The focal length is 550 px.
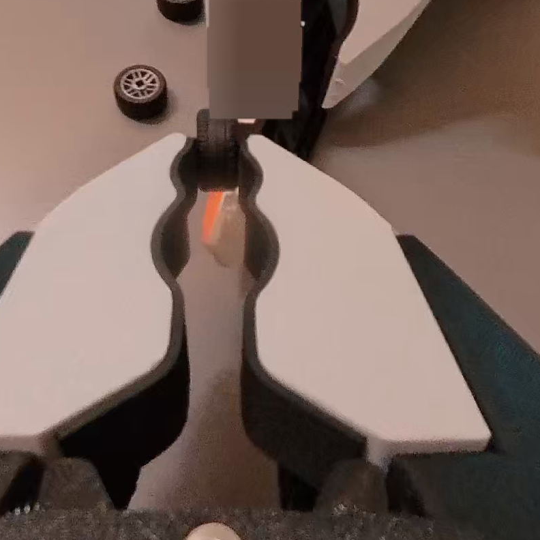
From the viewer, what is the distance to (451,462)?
0.068 m

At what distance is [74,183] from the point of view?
0.194m

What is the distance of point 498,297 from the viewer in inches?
8.05

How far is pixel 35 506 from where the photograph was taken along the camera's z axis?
61 millimetres

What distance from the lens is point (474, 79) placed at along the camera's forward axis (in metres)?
0.236

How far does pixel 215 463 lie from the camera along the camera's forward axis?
0.569 feet

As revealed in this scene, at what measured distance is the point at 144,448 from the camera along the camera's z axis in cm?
7.6

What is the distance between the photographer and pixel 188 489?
17.0 centimetres

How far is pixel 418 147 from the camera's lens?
0.221 meters
